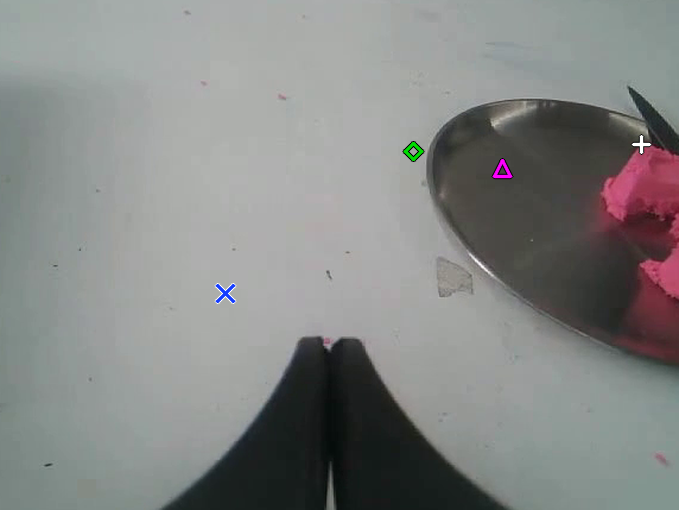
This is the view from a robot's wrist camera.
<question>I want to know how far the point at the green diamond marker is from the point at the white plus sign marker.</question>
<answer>7.3 inches</answer>
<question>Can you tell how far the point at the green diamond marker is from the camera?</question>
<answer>16.8 inches</answer>
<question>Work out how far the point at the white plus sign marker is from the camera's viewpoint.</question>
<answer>18.3 inches</answer>
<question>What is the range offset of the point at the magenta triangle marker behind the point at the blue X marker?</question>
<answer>5.0 inches</answer>
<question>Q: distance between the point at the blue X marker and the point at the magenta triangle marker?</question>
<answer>9.2 inches</answer>
